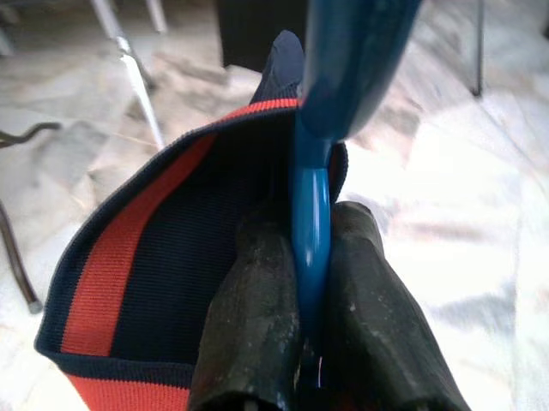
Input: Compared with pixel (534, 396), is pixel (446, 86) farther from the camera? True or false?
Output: True
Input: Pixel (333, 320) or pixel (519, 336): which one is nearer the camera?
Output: Pixel (333, 320)
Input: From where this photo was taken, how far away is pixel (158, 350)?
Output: 3.8 inches
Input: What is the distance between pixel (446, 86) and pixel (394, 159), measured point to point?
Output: 16.9 inches
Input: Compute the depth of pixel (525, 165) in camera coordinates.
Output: 41.0 inches
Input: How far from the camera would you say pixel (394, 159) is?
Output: 41.3 inches
